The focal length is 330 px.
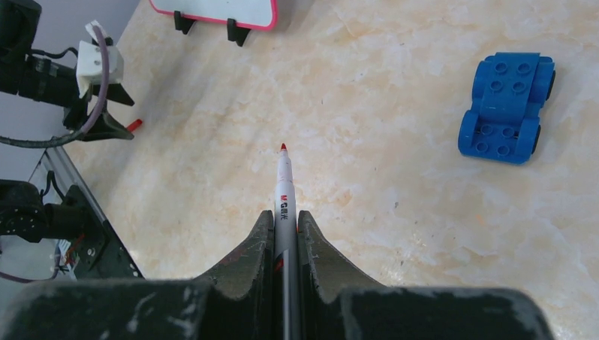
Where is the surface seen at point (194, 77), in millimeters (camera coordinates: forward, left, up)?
(551, 178, 156)

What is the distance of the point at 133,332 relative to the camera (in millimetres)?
31

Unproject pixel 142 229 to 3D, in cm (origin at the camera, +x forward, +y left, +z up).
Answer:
(52.7, 25.8, -9.8)

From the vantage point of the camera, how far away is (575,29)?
0.28m

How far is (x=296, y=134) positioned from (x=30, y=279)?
680 millimetres

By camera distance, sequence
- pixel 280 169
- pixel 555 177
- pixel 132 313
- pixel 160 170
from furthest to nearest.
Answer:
pixel 160 170, pixel 555 177, pixel 280 169, pixel 132 313

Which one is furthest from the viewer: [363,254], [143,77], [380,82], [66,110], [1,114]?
[1,114]

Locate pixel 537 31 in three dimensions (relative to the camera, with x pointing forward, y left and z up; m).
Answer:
(0.298, -0.219, 0.128)

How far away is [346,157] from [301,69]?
0.14m

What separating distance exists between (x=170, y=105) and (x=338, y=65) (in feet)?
1.06

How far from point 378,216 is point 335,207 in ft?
0.16

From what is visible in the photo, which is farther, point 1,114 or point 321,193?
point 1,114

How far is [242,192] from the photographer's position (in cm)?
43.5

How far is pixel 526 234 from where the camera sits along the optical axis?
26.6 centimetres

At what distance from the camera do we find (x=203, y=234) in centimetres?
45.3

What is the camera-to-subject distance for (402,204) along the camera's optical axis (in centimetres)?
32.3

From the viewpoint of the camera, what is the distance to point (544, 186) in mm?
267

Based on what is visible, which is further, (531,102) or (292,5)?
(292,5)

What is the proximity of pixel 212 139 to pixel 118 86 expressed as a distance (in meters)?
0.19

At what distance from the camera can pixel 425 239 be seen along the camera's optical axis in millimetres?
305

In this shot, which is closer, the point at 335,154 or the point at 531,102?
the point at 531,102

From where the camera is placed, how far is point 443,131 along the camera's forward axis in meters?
0.32

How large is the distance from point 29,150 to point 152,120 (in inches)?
16.66
